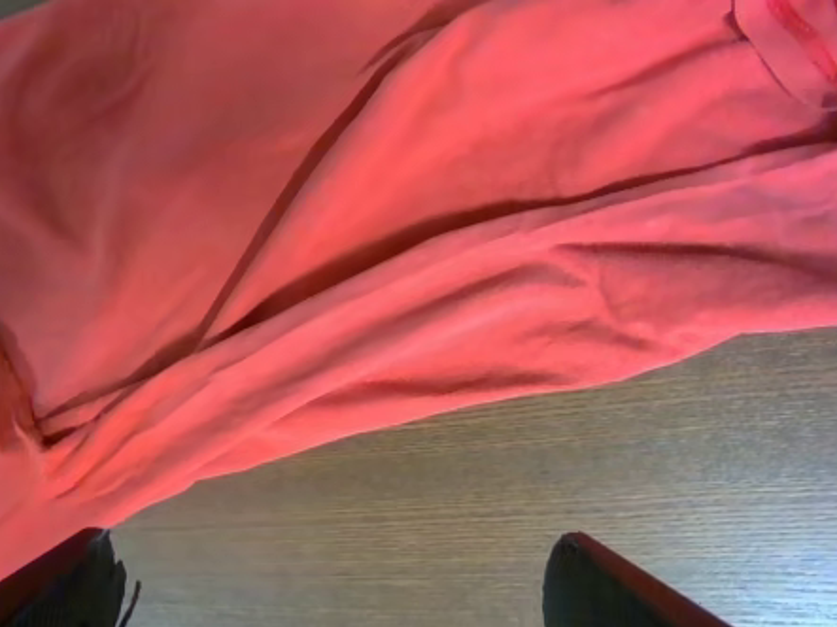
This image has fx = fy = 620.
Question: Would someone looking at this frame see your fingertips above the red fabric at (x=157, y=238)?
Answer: No.

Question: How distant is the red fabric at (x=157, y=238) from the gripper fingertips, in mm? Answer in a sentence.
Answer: The red fabric at (x=157, y=238) lies roughly 281 mm from the fingertips.

